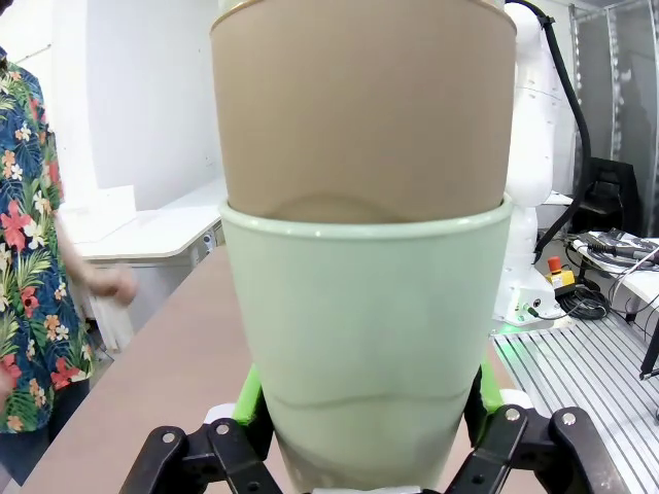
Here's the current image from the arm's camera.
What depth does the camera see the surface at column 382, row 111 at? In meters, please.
0.062 m.
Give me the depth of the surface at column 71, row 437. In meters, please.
0.352 m.
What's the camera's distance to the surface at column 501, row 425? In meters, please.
0.087 m.
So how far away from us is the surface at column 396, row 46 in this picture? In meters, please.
0.057 m.
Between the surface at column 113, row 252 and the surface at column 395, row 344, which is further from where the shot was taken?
The surface at column 113, row 252.
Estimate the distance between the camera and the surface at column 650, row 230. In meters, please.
2.213 m.
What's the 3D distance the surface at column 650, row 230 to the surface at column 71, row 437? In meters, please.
3.477 m.
